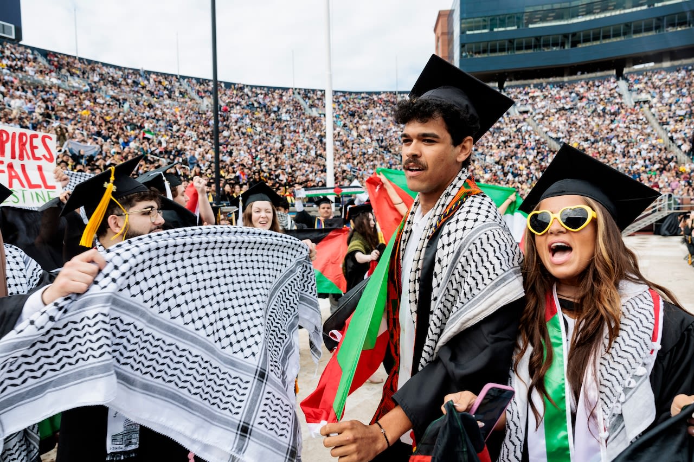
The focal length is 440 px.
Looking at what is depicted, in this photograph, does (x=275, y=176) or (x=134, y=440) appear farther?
(x=275, y=176)

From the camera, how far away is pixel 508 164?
32.7 metres

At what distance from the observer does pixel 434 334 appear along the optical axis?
162 centimetres

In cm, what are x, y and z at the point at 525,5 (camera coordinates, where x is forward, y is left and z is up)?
(5656, -2292, 2897)

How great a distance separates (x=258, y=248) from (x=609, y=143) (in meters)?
37.5

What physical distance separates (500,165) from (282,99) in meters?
21.1

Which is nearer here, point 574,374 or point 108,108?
point 574,374

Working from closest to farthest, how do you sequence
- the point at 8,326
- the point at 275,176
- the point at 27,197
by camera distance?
the point at 8,326
the point at 27,197
the point at 275,176

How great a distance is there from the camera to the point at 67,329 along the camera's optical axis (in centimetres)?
132

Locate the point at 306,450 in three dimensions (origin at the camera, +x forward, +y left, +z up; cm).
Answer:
(341, 32, -170)

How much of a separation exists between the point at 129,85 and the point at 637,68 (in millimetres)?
55306

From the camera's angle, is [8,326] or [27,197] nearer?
[8,326]

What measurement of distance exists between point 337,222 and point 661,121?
3870cm

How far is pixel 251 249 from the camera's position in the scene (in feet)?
6.44

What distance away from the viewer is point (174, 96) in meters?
35.6

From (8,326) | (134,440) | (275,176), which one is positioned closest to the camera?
(8,326)

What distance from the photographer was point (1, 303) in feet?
4.85

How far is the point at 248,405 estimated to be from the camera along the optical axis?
169cm

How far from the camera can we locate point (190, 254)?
5.43ft

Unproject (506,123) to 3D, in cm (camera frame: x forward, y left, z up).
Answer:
(4197, -1515, 1024)

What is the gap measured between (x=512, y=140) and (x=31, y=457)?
39285mm

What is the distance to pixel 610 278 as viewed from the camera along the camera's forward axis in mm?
1678

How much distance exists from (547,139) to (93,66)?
37015mm
